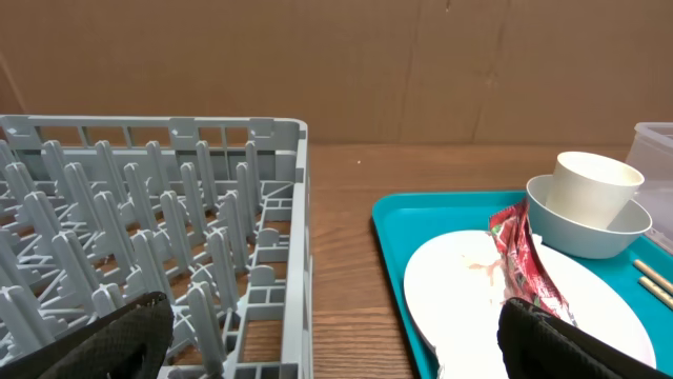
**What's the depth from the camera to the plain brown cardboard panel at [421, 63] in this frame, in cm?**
56.5 centimeters.

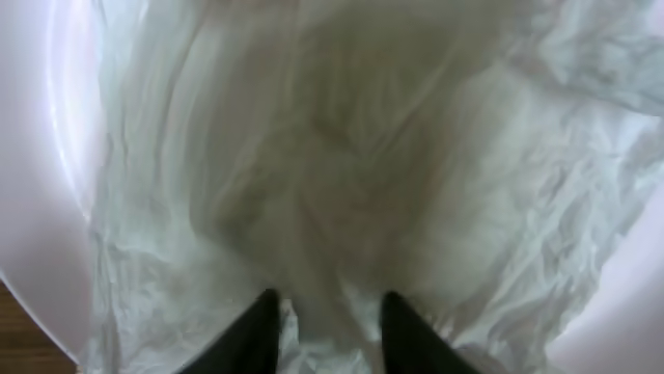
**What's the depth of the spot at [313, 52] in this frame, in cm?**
8.6 centimeters.

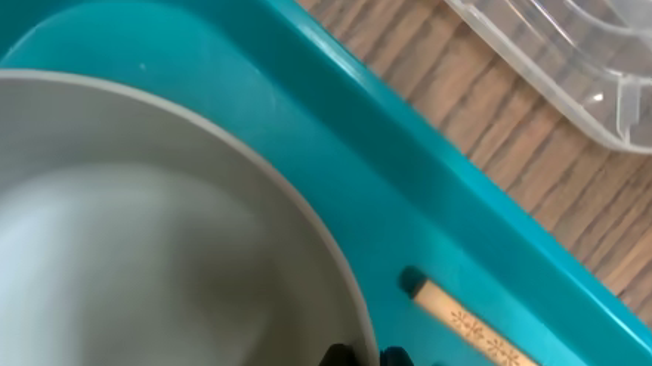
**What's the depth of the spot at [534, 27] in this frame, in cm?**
12.5 centimeters.

